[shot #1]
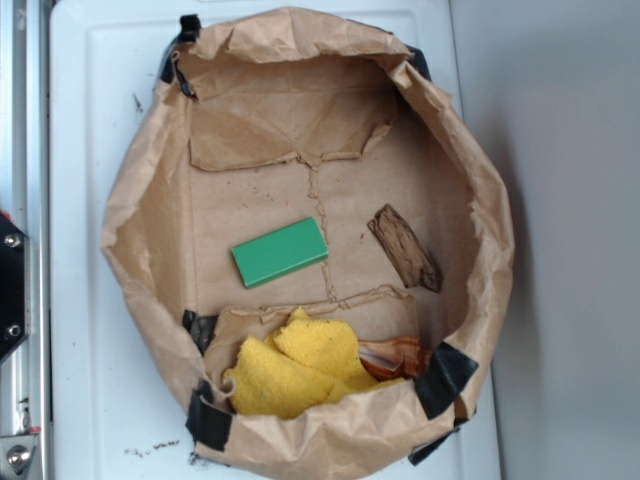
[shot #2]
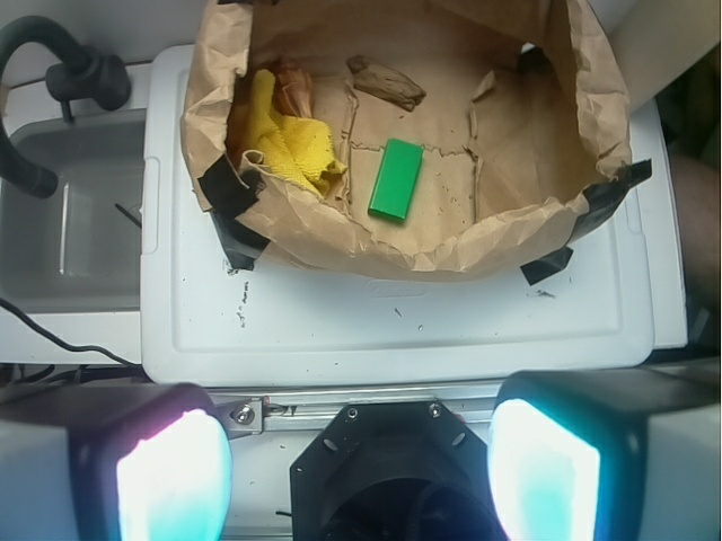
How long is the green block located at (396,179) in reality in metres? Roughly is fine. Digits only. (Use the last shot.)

0.06

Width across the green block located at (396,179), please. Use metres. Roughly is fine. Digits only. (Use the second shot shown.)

0.03

